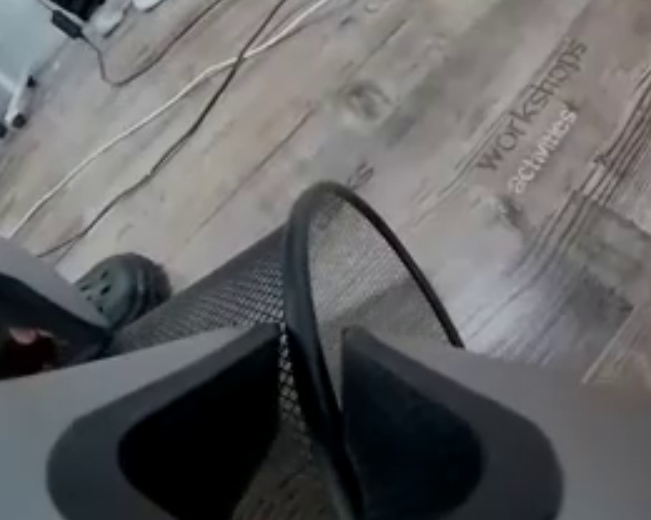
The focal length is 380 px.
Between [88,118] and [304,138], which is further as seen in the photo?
[88,118]

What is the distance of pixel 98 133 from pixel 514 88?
33.40 inches

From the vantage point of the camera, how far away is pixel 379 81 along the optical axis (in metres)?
0.433

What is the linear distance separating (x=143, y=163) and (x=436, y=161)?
507 mm

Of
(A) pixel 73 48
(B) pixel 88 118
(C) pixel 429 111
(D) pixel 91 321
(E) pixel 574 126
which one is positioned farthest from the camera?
(A) pixel 73 48

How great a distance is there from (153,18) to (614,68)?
3.737 feet

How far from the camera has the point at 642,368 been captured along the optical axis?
0.239 meters

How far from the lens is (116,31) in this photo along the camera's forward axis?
1.036 m

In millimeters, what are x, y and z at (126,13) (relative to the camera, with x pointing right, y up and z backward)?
(-743, 860, -1076)

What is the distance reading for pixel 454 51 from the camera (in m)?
0.393

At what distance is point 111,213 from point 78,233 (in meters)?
0.101

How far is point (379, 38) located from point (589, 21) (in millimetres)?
271

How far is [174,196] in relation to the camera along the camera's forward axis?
54.1 cm

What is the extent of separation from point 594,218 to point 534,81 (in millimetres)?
162

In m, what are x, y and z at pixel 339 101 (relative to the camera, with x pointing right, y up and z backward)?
(0.019, 0.202, -0.453)

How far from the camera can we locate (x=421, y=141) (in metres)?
0.381

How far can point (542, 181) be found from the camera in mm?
311

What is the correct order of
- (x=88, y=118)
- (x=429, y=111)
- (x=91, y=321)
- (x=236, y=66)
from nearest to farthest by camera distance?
(x=91, y=321) < (x=429, y=111) < (x=236, y=66) < (x=88, y=118)

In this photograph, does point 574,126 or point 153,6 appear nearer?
point 574,126

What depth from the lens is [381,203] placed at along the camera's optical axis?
38.1 centimetres

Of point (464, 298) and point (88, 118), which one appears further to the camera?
point (88, 118)

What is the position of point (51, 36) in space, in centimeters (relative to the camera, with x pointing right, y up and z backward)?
(-136.7, 101.2, -137.2)

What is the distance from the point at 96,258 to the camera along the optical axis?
58.4 cm
